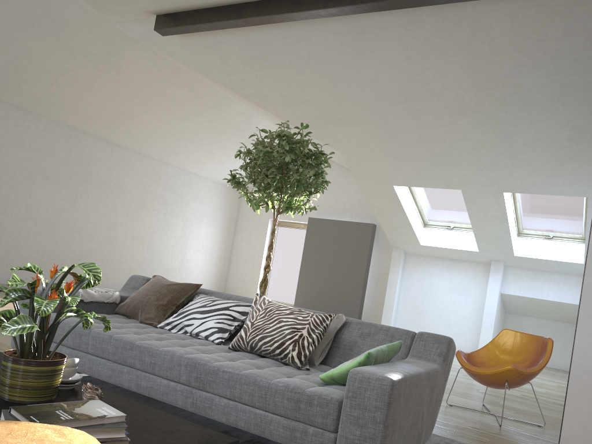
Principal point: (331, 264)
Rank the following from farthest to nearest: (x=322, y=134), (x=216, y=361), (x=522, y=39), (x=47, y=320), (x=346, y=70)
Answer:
(x=322, y=134)
(x=346, y=70)
(x=522, y=39)
(x=216, y=361)
(x=47, y=320)

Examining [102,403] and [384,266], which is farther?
[384,266]

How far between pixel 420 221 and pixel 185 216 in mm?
5319

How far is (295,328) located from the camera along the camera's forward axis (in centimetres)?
275

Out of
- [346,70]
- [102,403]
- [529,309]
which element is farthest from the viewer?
[529,309]

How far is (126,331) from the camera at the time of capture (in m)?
2.94

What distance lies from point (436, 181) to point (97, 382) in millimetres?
5444

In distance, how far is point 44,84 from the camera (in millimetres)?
7559

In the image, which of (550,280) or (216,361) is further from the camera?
(550,280)

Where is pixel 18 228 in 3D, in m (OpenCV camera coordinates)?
(-5.01, -0.59, 8.22)

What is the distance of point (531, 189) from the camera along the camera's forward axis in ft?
22.4

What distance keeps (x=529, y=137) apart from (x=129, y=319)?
480 centimetres

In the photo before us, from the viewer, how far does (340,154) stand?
7905 millimetres

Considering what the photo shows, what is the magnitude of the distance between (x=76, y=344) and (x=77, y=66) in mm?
5871

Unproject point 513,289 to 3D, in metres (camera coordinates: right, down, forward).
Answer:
(3.16, 0.43, 8.89)

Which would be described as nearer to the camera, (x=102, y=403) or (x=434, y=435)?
(x=102, y=403)

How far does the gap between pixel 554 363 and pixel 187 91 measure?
790 centimetres

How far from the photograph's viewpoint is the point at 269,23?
5454mm

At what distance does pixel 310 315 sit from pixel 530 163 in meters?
4.65

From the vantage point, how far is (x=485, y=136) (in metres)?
6.18

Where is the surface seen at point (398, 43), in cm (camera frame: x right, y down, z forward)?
(69, -230, 534)

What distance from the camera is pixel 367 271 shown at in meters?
10.9

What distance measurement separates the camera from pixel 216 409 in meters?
2.42
